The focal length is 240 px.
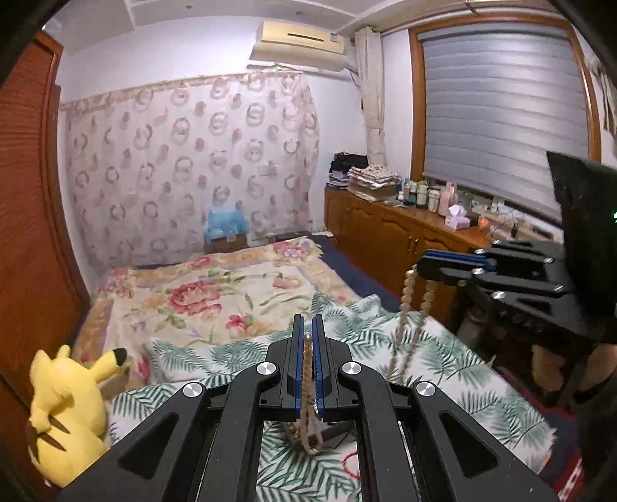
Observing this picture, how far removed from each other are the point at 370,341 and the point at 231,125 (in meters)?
1.923

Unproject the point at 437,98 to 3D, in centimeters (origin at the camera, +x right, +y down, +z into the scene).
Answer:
(103.4, -131.1, 135.0)

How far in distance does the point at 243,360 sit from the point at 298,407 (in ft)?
2.307

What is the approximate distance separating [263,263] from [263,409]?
1.284 metres

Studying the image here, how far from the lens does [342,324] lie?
72.5 centimetres

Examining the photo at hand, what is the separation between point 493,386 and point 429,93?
2051mm

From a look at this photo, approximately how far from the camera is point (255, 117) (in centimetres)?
169.8

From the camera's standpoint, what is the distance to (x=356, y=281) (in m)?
1.182

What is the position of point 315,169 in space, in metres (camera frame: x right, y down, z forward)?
(0.067, -0.893, 2.151)

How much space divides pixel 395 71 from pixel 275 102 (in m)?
1.131

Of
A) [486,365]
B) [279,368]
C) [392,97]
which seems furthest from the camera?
[392,97]

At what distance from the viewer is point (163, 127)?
139.1cm

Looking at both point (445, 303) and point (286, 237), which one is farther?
point (286, 237)

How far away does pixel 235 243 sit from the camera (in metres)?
1.832

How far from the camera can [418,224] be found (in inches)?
54.11

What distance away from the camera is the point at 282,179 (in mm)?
2031

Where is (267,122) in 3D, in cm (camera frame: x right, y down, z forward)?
(-34.9, -119.4, 175.9)

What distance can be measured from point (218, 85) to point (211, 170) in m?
0.752

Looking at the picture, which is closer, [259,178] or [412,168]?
[412,168]

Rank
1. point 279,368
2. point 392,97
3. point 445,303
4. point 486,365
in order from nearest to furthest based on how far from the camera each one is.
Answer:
1. point 279,368
2. point 486,365
3. point 445,303
4. point 392,97

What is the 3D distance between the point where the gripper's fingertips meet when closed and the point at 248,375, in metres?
0.059

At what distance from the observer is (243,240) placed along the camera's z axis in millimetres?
1890

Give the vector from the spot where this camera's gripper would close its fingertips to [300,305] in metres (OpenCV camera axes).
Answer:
(-0.034, 0.146, 0.865)

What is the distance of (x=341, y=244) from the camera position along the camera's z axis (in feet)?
7.323

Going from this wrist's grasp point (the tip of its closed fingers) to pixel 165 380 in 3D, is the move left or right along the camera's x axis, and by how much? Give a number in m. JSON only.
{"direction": "left", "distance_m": 0.402}

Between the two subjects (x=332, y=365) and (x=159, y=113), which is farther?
(x=159, y=113)

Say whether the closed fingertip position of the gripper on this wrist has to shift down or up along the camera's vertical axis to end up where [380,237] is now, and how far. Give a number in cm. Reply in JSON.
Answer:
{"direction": "up", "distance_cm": 22.7}
